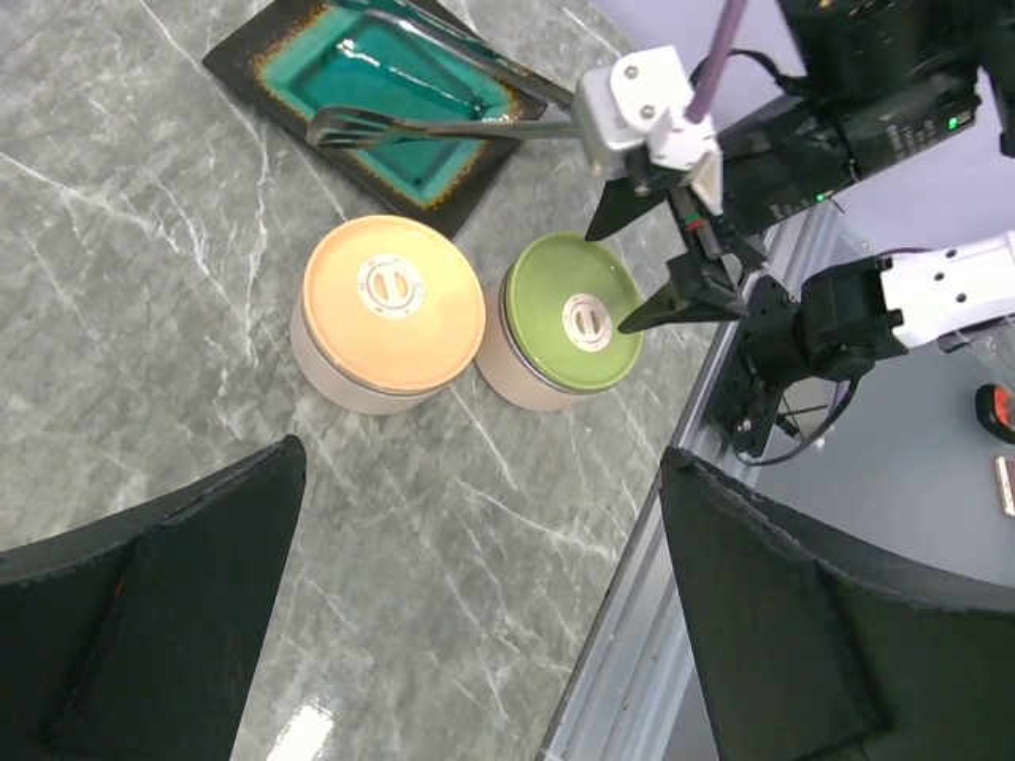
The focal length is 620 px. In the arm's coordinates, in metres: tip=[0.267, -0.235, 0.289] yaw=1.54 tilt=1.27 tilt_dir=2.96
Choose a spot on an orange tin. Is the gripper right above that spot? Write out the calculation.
Orange tin: at (394, 302)
Spot straight below the gripper: (304, 551)
Gap right in the picture ≈ 0.026 m
Gap up in the picture ≈ 0.145 m
Picture right, in the arm's axes = (cos(yaw), sin(yaw)) = (cos(1.54), sin(1.54)) = (0.031, 1.000)
Picture up, in the arm's axes = (-sin(yaw), cos(yaw)) = (-1.000, 0.031)
Move = gap right · picture right + gap up · picture up = 0.026 · (0.031, 1.000) + 0.145 · (-1.000, 0.031) = (-0.144, 0.030) m
Goal = tip + move = (0.267, -0.235) + (-0.144, 0.030) = (0.123, -0.205) m
Length of the move = √((-0.144)² + 0.030²) = 0.147 m
Lined up (within 0.02 m)? 0.147 ≥ 0.02, so no
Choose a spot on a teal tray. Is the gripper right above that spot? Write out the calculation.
Teal tray: at (357, 72)
Spot straight below the gripper: (304, 551)
Gap right in the picture ≈ -0.007 m (measured in the arm's xy plane; from this camera angle, the point appears right of the landing spot)
Gap up in the picture ≈ 0.366 m
Picture right, in the arm's axes = (cos(yaw), sin(yaw)) = (cos(1.54), sin(1.54)) = (0.031, 1.000)
Picture up, in the arm's axes = (-sin(yaw), cos(yaw)) = (-1.000, 0.031)
Move = gap right · picture right + gap up · picture up = -0.007 · (0.031, 1.000) + 0.366 · (-1.000, 0.031) = (-0.366, 0.004) m
Goal = tip + move = (0.267, -0.235) + (-0.366, 0.004) = (-0.099, -0.231) m
Length of the move = √((-0.366)² + 0.004²) = 0.366 m
Lined up (within 0.02 m)? 0.366 ≥ 0.02, so no
